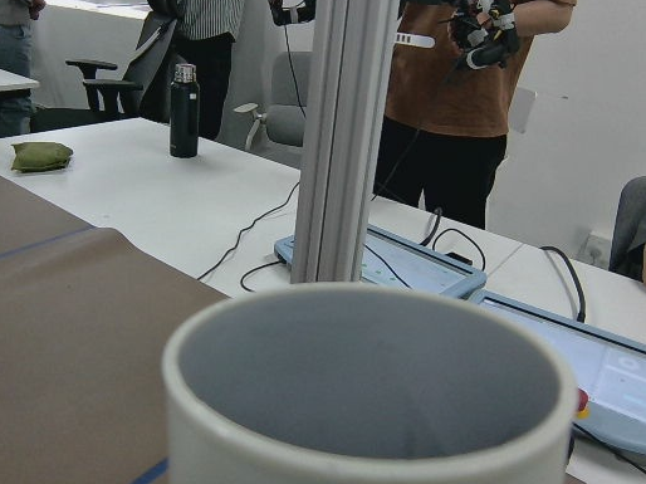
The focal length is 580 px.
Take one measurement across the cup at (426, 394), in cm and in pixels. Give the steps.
Actual size ≈ 8.1 cm
Endpoints: (167, 394), (576, 394)
Size in the image = 576 - 167 = 409 px
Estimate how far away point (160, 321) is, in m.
0.620
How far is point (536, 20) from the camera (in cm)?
143.6
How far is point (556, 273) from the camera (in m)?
1.045
